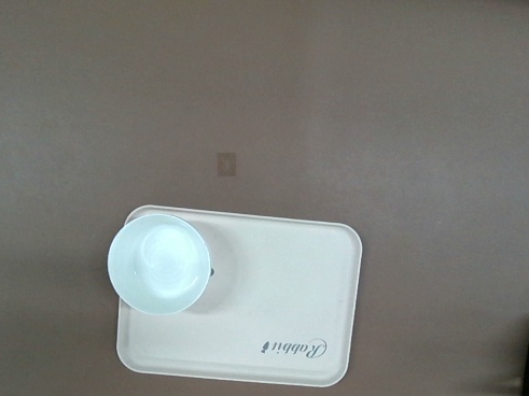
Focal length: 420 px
**Question:** How much is the width of the white bowl near <158, 257>?
[1] 16.9 centimeters
[2] 11.8 centimeters
**Answer:** [2] 11.8 centimeters

**Question:** What's the camera's distance to the white bowl near <158, 257>?
[1] 52.4 centimeters
[2] 95.7 centimeters
**Answer:** [1] 52.4 centimeters

